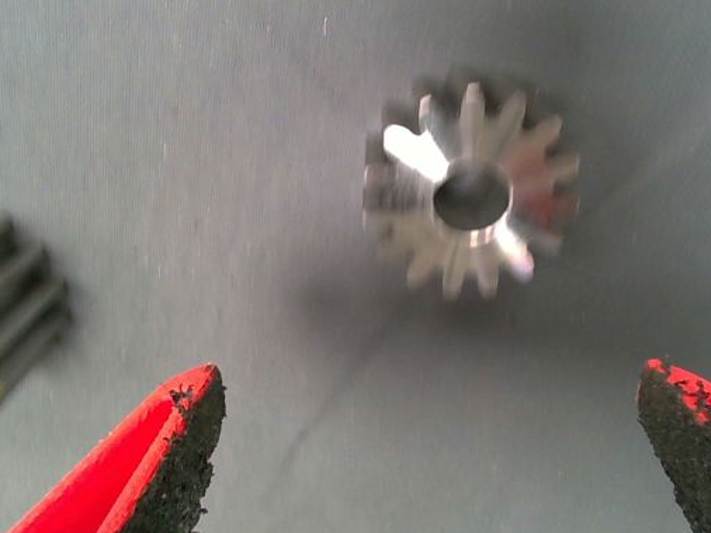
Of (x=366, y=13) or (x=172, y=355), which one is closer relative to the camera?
(x=366, y=13)

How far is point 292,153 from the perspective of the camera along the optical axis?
12.8cm

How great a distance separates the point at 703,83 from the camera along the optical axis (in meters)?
0.117

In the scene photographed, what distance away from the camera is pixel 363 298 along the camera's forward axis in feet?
0.480

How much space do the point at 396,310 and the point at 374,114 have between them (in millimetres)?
54

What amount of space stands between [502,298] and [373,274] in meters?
0.036

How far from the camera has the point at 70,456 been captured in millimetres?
176

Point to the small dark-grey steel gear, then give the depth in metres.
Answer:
(470, 197), 0.111 metres

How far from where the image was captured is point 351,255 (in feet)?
0.460

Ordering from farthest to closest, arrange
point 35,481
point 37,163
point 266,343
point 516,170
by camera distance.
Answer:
1. point 35,481
2. point 266,343
3. point 37,163
4. point 516,170

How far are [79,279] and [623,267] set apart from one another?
0.143 meters

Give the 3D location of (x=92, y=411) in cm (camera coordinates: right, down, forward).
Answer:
(-7.8, 4.3, 16.7)

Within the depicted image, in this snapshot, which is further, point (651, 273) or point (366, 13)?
point (651, 273)

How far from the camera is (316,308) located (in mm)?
148

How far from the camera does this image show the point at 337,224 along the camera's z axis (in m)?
0.136

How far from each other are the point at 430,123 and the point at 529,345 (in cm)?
8.1

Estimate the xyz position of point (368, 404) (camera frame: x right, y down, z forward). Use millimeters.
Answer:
(4, 41, 164)

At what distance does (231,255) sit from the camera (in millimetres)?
141
